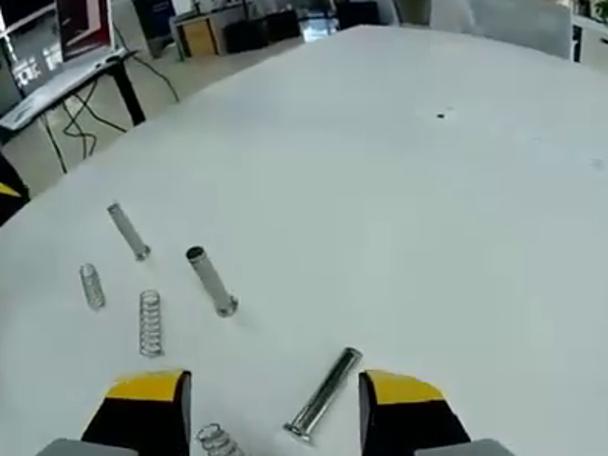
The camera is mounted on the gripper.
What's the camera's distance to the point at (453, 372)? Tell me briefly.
About 166 millimeters.

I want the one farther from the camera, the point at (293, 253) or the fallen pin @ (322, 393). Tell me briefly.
I think the point at (293, 253).

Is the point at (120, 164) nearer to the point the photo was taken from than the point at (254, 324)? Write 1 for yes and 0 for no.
0

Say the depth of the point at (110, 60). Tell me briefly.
Close to 504 millimeters.

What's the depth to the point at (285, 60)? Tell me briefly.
825 millimeters or so.

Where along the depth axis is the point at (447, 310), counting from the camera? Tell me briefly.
It's about 200 millimeters away.

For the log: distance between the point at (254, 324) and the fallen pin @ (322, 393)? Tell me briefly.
71 millimeters or so.

